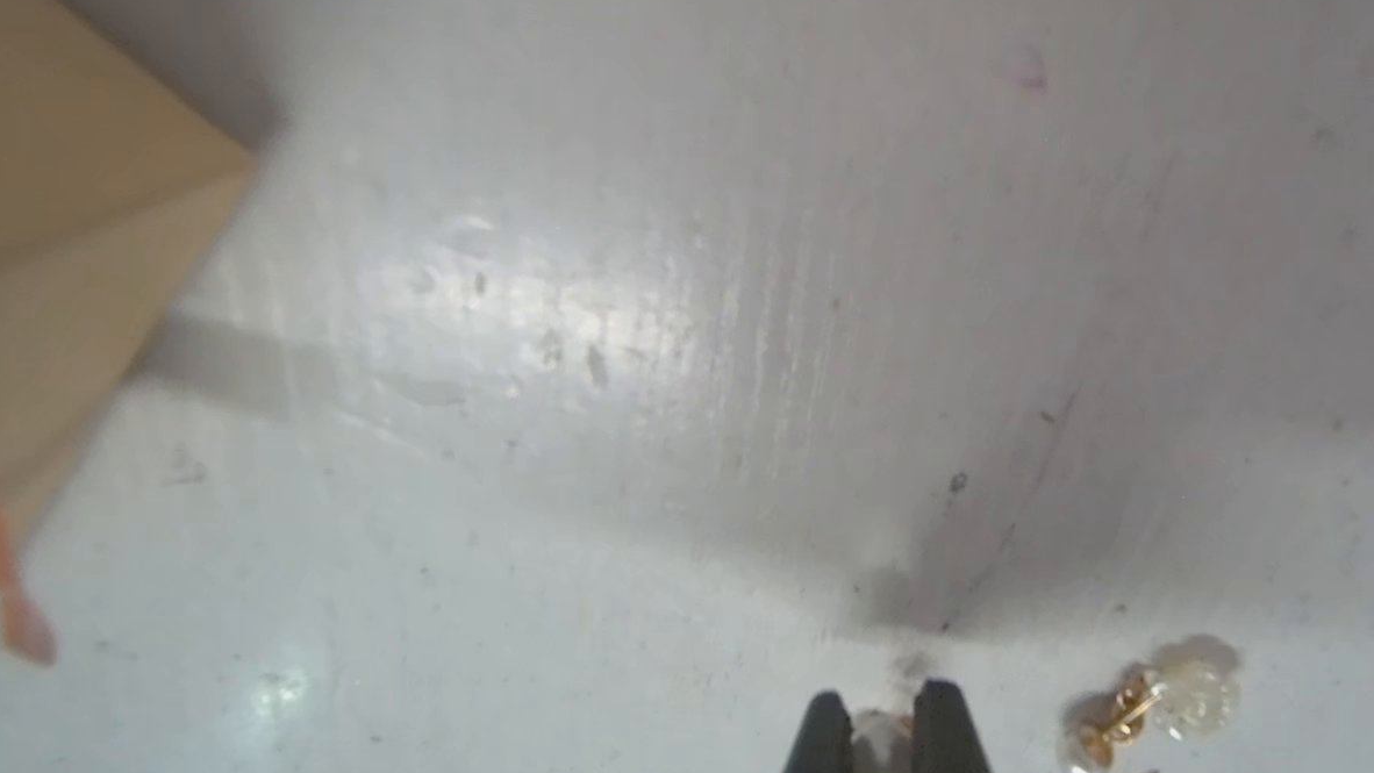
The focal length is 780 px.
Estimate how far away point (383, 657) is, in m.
0.107
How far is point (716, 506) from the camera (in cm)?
9.5
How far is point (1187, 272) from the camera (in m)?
0.082
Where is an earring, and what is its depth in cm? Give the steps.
Pixel: (1178, 696)
Edges: (1061, 749), (1233, 675)
Span in the image = √((1233 - 1061)² + (749 - 675)²) = 187 px
Real span ≈ 2.5 cm
Distance from the camera = focal length × real span / span in the image = 780 × 2.5 / 187 = 10.4 cm
